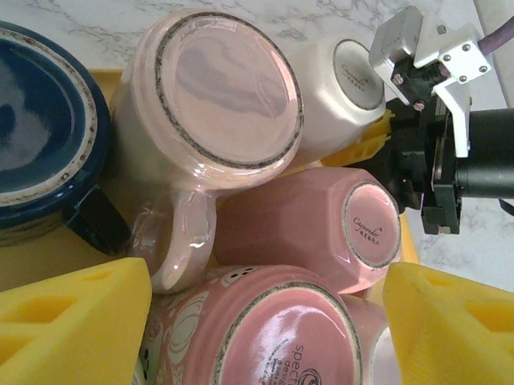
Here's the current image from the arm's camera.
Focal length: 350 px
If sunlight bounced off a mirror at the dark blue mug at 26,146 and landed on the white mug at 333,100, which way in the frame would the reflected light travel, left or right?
right

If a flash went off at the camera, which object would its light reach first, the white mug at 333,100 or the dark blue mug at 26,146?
the dark blue mug

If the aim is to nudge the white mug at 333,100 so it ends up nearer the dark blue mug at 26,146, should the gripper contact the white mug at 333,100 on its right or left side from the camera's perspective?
right

